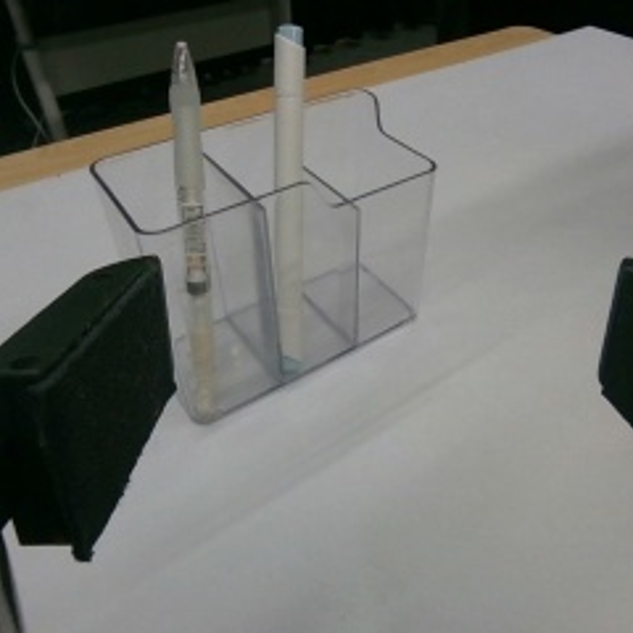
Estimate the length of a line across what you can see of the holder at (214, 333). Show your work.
Real size ≈ 11.2 cm
Edges: (243, 123), (336, 355)
Size in pixels = √((336 - 243)² + (355 - 123)²) = 250 px
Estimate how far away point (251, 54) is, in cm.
226.4
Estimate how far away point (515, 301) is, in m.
0.309
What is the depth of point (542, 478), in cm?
22.9
